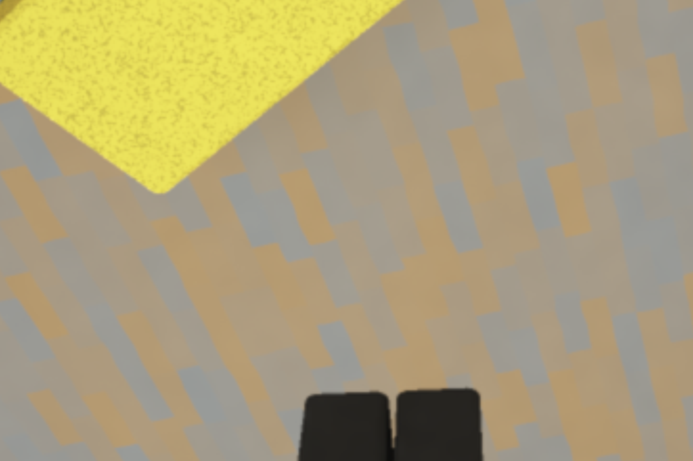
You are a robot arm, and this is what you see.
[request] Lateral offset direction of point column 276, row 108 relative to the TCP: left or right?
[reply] Left.
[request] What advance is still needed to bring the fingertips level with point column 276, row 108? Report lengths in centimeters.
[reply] 19.2 cm.
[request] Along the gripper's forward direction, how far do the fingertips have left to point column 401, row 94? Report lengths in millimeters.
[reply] 193 mm.
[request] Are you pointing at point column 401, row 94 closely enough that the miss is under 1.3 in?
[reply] No.
